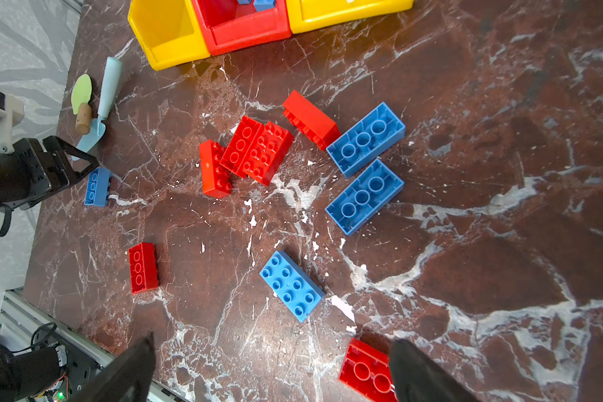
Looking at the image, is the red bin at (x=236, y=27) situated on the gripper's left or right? left
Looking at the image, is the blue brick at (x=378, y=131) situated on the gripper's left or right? right
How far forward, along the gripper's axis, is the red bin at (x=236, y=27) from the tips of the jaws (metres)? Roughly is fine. around 0.30 m
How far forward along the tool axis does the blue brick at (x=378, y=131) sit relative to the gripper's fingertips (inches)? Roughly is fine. around 7 in
